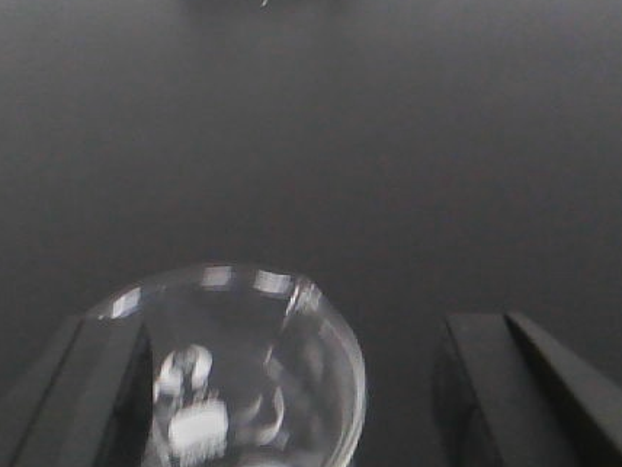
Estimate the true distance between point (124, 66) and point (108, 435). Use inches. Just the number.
17.2
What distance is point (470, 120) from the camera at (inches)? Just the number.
16.3
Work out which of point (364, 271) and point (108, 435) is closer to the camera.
point (108, 435)
